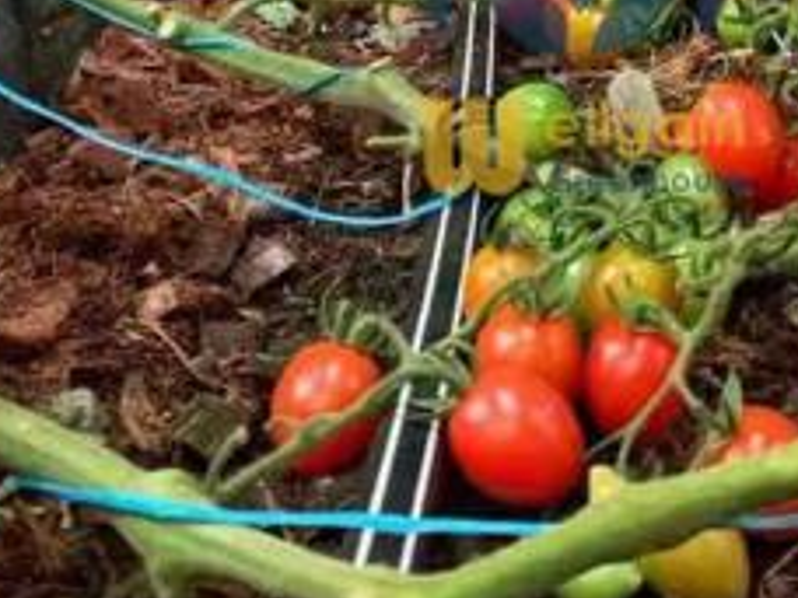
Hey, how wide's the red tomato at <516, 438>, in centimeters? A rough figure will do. ~4 centimeters
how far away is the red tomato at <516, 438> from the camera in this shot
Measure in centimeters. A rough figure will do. ~74 centimeters
